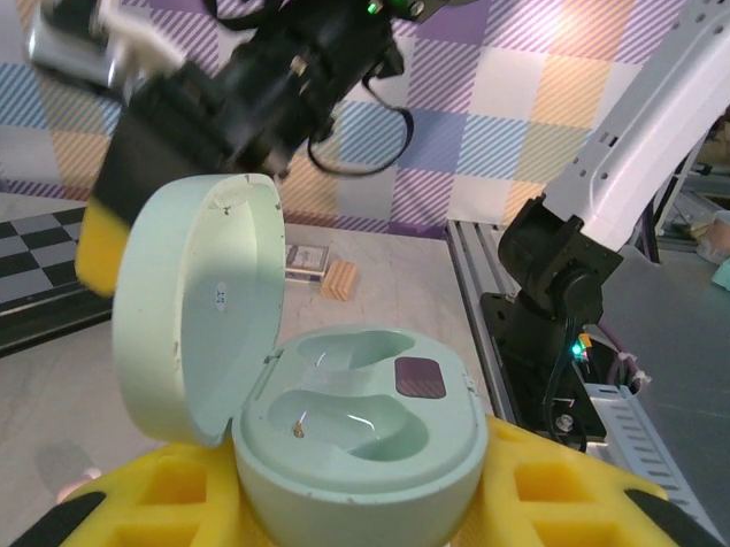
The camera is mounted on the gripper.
> What depth does the camera see point column 114, row 405 at?
34.4 cm
> Find the real distance, not the image one, between the mint green charging case at column 366, row 428 and point column 635, row 437.
39.1 cm
> Compared with point column 635, row 437, is the lid at column 199, row 307 farther from the camera?
nope
> I need to know which of point column 405, row 421 and point column 129, row 191 is farther from the camera.
point column 129, row 191
